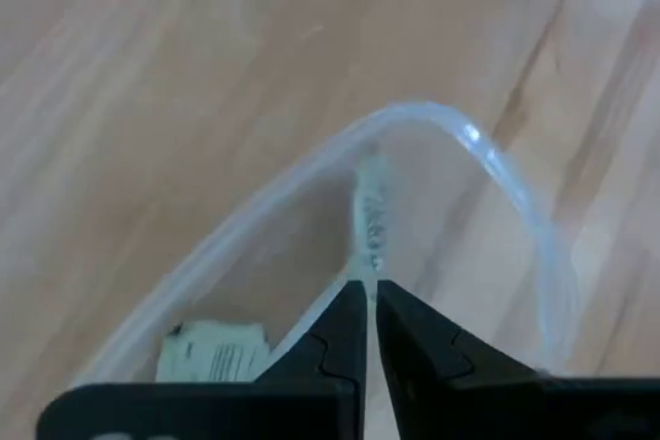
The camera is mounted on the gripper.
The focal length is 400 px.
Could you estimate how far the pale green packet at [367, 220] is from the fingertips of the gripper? Approx. 3.1 cm
